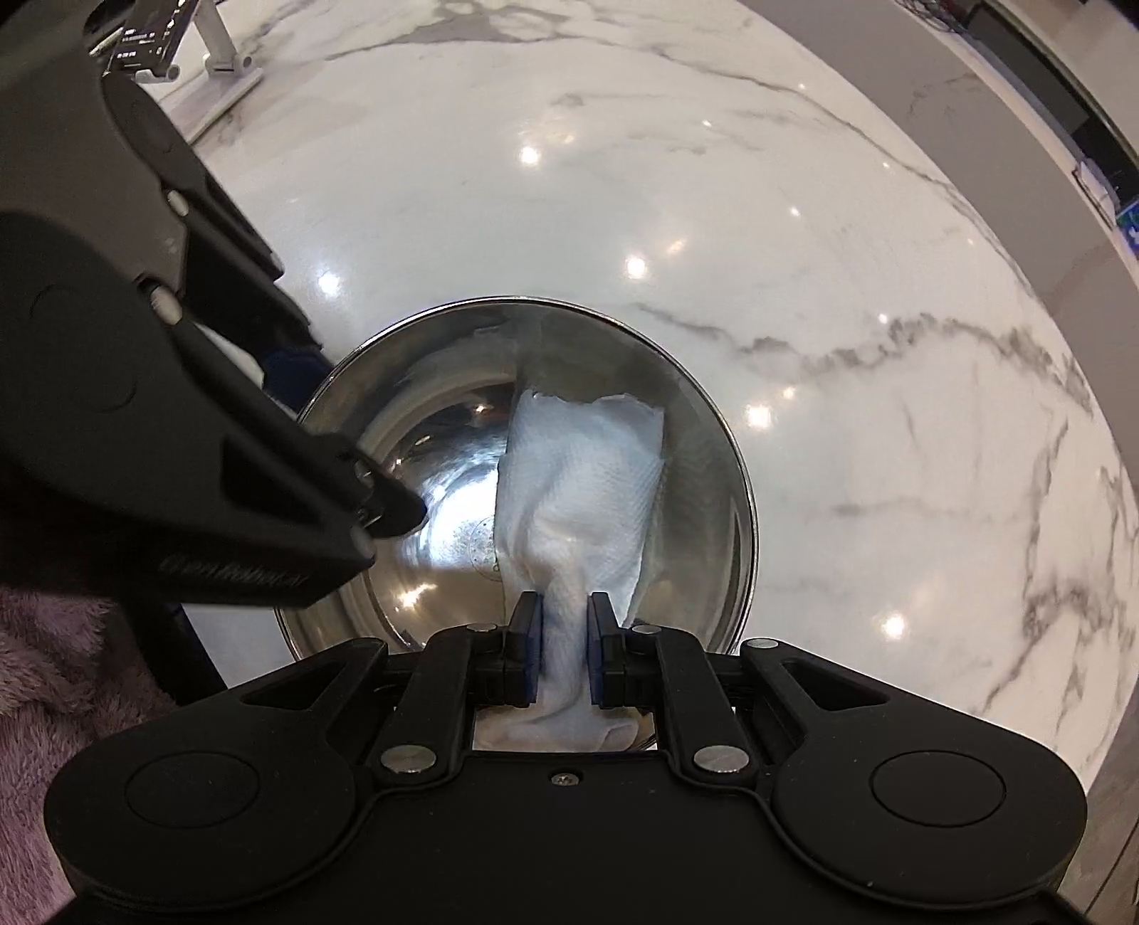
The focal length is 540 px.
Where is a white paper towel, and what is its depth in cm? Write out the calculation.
Pixel: (579, 470)
Endpoints: (499, 567), (637, 579)
Size in pixels = √((637 − 499)² + (579 − 567)²) = 139 px
Physical size ≈ 3.7 cm
Distance = focal length × physical size ÷ size in pixels = 540 × 3.7 ÷ 139 = 14.4 cm
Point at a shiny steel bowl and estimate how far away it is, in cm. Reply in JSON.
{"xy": [425, 396], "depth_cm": 14.1}
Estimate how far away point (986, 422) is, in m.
0.242
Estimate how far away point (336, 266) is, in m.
0.209
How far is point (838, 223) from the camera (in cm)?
25.6
